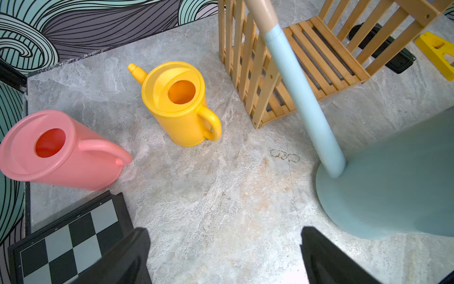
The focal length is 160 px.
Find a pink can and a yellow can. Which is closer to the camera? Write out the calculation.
Pink can: at (61, 152), depth ≈ 20.5 cm
Yellow can: at (181, 105), depth ≈ 22.7 cm
Comparison: 20.5 < 22.7
Closer: pink can
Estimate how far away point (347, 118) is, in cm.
34.8
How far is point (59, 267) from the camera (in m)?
0.230
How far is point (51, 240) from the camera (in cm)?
24.2
